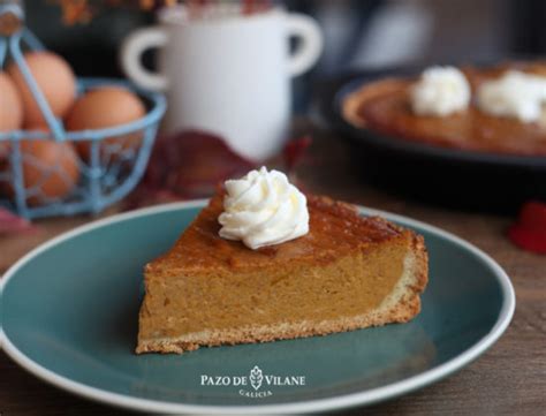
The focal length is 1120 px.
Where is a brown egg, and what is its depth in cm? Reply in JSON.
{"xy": [106, 115], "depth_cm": 63.8}
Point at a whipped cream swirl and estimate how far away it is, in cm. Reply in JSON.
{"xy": [263, 210], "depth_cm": 48.7}
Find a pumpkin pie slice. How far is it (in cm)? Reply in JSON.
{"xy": [281, 281], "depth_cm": 48.4}
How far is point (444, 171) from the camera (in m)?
0.595
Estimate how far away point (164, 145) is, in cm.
68.3
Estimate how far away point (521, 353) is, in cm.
47.6
